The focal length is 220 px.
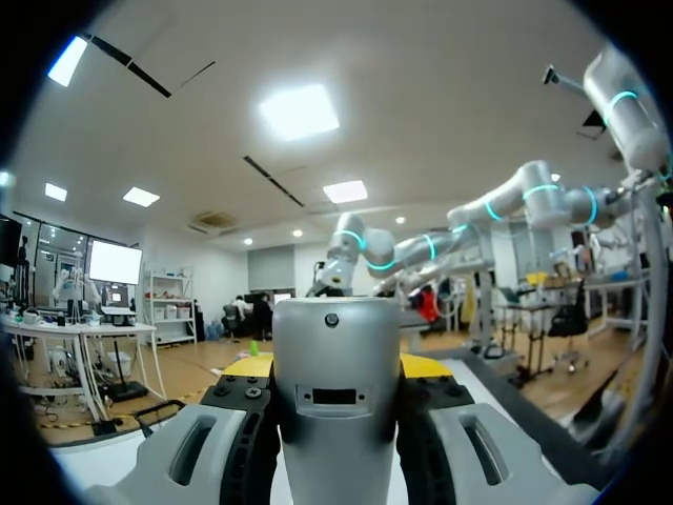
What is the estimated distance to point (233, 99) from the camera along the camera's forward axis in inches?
55.21

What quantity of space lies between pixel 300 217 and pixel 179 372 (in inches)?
136.51

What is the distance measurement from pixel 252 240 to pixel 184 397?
413.8 centimetres

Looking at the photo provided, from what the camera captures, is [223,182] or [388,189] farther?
[388,189]

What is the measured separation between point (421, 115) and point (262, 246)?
5.03 metres

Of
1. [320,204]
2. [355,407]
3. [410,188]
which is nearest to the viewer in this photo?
[355,407]

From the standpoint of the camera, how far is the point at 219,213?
3.66 m

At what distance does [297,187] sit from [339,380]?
132.97 inches

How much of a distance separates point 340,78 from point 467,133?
156.4cm

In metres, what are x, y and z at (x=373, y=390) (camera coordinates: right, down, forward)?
(0.012, 0.049, 0.072)

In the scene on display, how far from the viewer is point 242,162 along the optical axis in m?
2.36

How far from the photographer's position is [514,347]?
2168 millimetres

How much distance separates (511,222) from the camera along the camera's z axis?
4.18 metres

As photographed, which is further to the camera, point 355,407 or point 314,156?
point 314,156

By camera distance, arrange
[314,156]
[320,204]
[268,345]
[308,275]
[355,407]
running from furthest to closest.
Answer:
[308,275] > [268,345] > [320,204] > [314,156] > [355,407]

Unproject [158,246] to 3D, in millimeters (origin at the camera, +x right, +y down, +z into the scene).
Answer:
(-3971, -294, 3617)

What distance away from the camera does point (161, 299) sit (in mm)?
3294

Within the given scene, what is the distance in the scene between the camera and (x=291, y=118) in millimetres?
1710

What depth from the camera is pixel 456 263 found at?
1804 mm

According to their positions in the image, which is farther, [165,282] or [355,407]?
[165,282]

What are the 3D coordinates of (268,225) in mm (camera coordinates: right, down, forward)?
(-1531, -726, 4474)

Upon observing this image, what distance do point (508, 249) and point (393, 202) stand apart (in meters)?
3.29

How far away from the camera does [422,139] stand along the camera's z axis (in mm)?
2170
